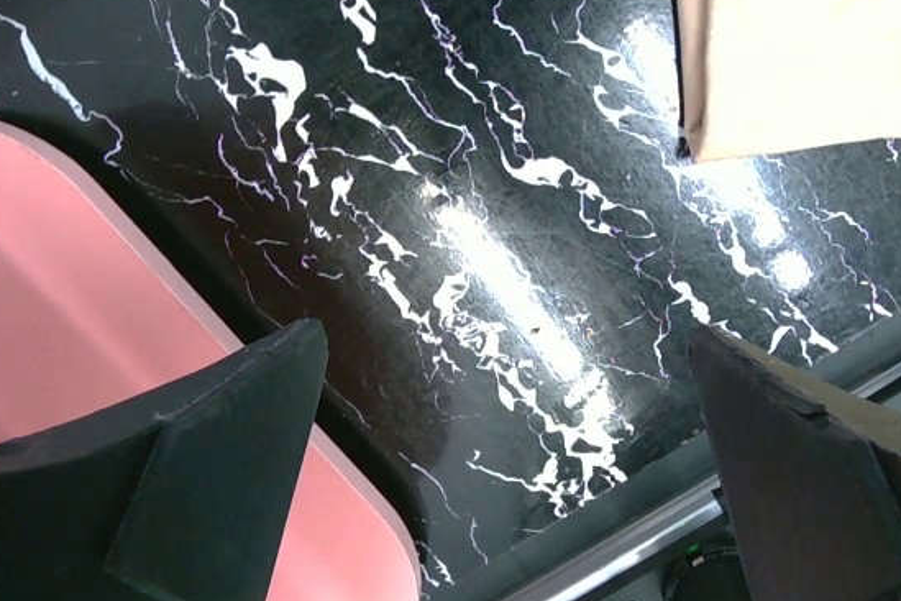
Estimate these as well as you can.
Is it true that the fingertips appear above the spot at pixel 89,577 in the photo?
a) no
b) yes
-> b
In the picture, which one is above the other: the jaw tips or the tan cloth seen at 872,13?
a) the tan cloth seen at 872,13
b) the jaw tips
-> a
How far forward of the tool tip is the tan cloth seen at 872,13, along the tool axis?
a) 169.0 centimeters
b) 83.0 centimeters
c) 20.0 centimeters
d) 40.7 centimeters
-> c
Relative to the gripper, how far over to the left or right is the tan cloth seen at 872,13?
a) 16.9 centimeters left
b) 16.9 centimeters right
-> b
